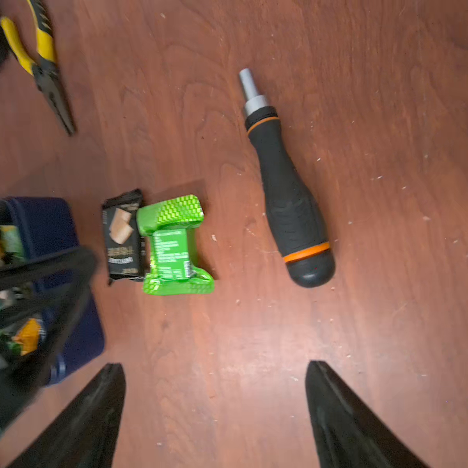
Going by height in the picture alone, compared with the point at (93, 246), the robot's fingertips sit lower.
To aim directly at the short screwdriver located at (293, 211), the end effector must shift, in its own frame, up.
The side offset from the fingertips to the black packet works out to 9.4 cm left.
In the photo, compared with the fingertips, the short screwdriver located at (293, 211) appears higher.
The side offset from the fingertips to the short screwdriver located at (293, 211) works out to 4.6 cm right.
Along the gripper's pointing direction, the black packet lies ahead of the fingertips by 16.0 cm.
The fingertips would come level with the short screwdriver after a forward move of 9.7 cm.
